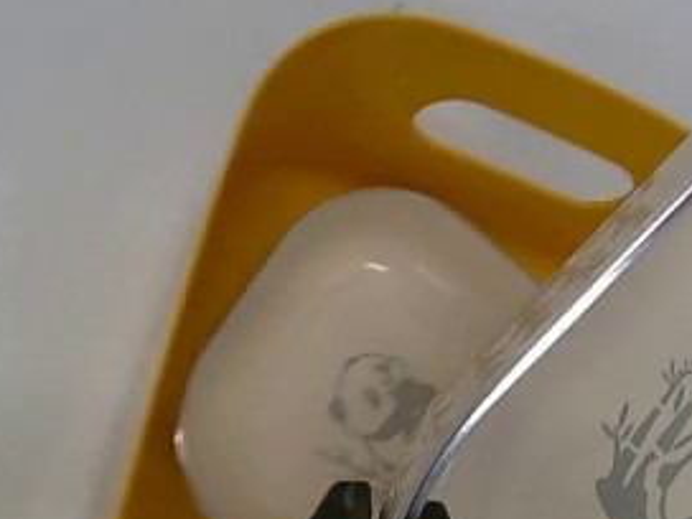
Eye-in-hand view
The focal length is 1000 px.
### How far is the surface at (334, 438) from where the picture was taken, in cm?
35.3

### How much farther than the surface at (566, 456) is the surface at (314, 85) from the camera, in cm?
14.8

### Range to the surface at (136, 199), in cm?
37.1

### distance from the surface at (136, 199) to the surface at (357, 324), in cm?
9.0

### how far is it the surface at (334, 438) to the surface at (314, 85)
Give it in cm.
12.3

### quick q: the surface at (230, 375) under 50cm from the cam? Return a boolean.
true

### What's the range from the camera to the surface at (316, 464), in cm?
34.7

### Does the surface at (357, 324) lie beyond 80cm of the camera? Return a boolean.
false

